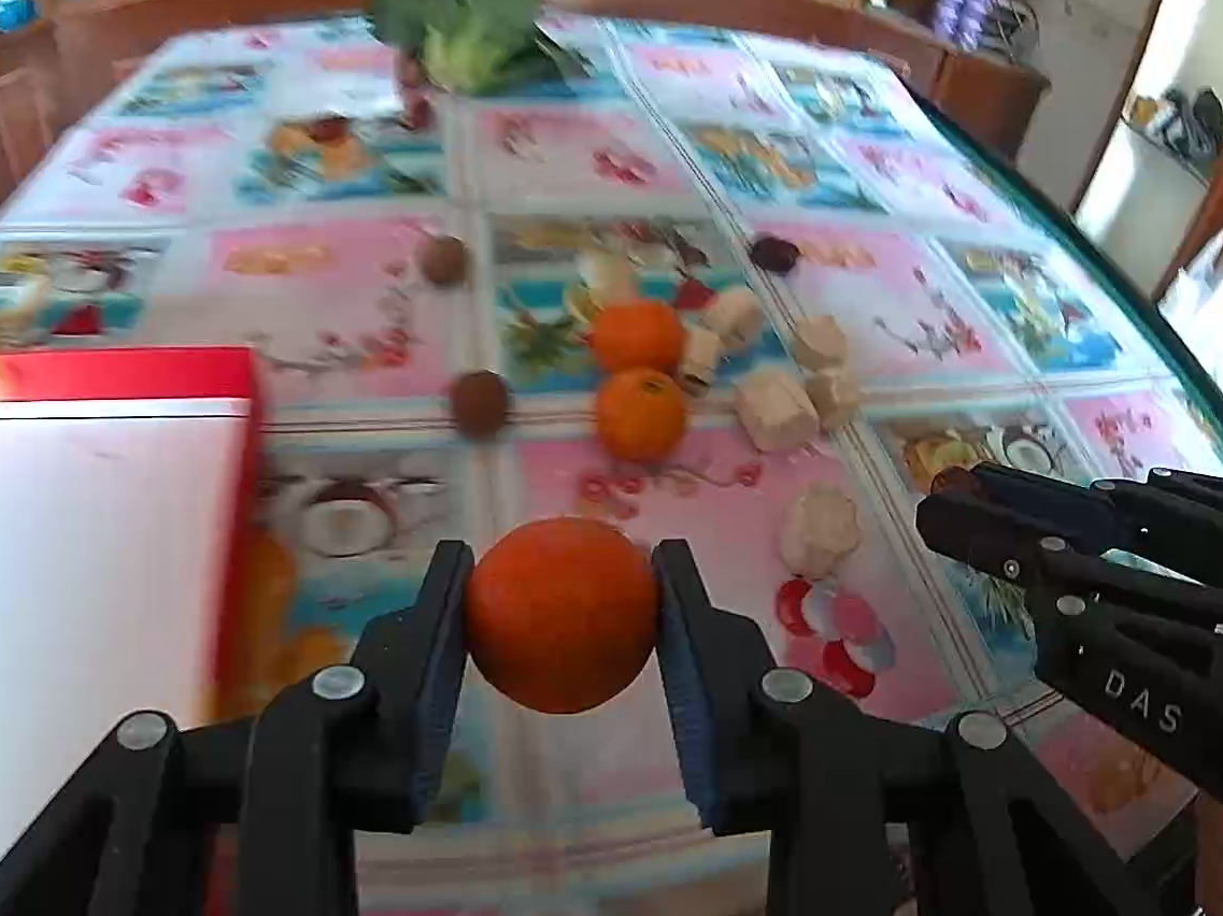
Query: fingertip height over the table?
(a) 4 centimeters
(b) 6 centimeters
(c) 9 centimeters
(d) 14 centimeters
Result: b
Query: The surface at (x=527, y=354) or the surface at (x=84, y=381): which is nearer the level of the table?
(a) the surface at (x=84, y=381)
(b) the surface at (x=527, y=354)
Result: b
